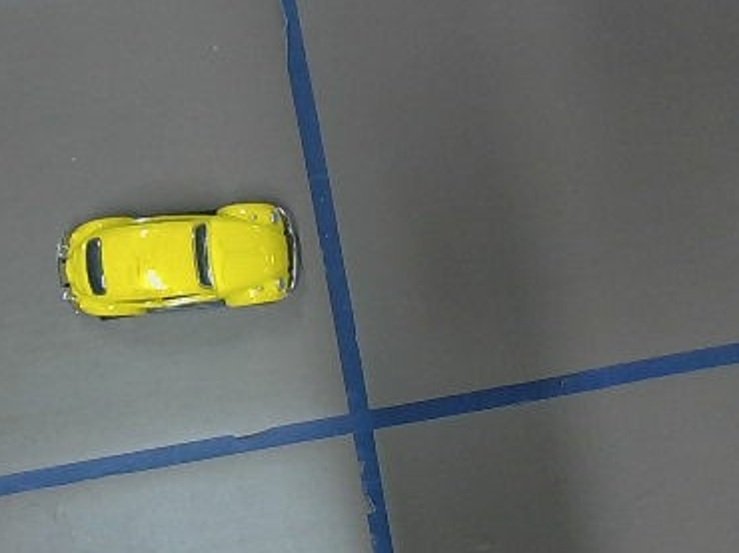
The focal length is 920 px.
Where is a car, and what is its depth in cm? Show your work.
Position in the image: (176, 262)
Edge pixels: (60, 275), (298, 248)
Apparent size = √((298 − 60)² + (275 − 248)²) = 240 px
Actual size ≈ 11.3 cm
Depth = focal length × actual size / apparent size = 920 × 11.3 / 240 = 43.3 cm
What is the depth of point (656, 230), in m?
0.448
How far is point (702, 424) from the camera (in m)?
0.457
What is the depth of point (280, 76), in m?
0.444
